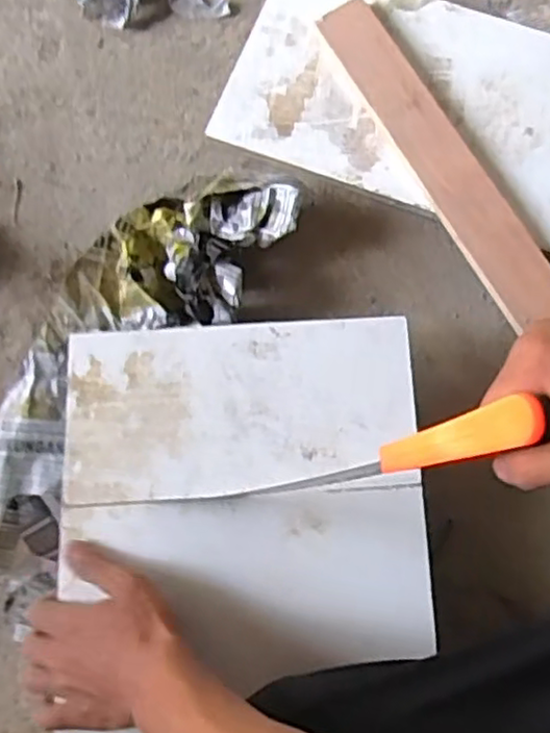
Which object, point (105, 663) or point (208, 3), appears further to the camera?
point (208, 3)

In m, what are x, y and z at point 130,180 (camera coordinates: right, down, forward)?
(-0.137, -0.184, 0.704)

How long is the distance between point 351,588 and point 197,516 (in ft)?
0.420

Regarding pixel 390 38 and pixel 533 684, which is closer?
pixel 533 684

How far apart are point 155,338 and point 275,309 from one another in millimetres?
137

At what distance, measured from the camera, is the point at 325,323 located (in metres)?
0.568

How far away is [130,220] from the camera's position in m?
0.664

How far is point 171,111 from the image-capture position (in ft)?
2.342

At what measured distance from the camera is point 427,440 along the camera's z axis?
13.59 inches

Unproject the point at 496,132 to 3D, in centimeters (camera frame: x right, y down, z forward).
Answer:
(21.9, -22.8, 65.6)

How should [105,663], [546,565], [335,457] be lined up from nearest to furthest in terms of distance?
[105,663], [335,457], [546,565]

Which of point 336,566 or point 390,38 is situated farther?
point 390,38

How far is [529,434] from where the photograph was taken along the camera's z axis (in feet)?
0.969

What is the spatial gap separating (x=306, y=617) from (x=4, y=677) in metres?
0.277

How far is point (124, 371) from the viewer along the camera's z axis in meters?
0.572

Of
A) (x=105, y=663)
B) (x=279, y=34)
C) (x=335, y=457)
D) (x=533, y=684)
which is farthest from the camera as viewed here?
(x=279, y=34)

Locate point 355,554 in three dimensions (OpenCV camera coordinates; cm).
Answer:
(6.4, 14.1, 52.7)

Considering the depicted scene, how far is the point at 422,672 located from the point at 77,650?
0.230 meters

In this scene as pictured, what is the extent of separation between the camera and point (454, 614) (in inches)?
23.45

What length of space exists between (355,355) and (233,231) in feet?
0.552

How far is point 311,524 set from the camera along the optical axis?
538mm

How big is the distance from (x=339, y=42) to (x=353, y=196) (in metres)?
0.156

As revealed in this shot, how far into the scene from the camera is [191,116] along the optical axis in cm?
71.4
